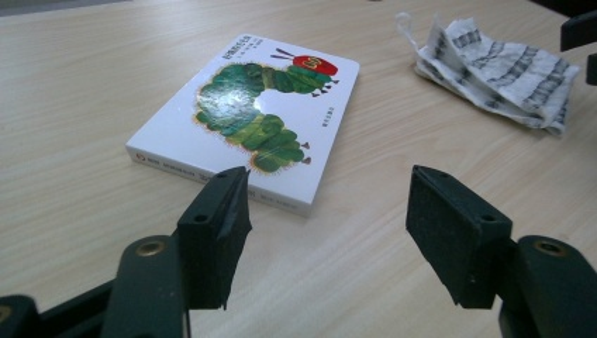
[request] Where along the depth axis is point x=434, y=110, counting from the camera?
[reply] About 28 centimetres.
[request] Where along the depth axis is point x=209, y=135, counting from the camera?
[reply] About 21 centimetres.
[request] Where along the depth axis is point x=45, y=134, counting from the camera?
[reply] About 21 centimetres.
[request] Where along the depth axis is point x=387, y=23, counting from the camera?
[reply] About 39 centimetres.
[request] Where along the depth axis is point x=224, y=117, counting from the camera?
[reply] About 22 centimetres.
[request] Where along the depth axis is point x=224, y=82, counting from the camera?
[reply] About 25 centimetres.
